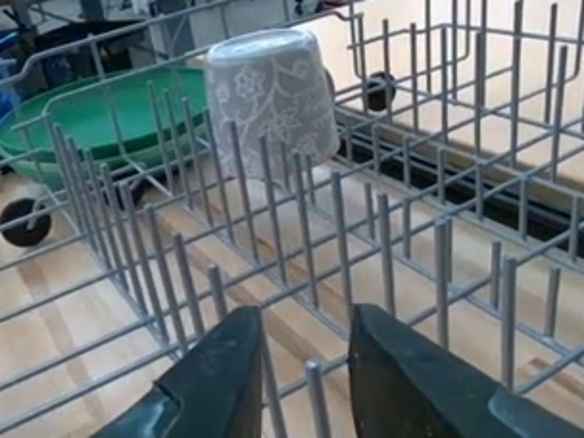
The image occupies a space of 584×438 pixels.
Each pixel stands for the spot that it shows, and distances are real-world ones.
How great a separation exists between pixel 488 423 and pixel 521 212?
14.57 inches

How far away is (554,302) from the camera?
0.355 m

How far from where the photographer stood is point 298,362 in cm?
36.6

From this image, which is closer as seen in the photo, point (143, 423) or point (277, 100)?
point (143, 423)

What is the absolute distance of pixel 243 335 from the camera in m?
0.091

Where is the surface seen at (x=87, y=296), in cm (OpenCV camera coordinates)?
(-15.3, 5.8, 45.3)

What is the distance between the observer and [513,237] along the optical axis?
442mm

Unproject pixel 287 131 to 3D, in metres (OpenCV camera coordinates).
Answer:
(-0.004, -0.059, 0.426)

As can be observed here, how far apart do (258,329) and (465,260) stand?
1.172ft

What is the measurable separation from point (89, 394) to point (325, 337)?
0.146 m

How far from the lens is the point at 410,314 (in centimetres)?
38.7

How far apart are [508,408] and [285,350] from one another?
12.29 inches

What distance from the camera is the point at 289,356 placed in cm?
37.0

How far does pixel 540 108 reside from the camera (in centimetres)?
58.8

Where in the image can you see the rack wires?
[438, 219]

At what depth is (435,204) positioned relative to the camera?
0.497m
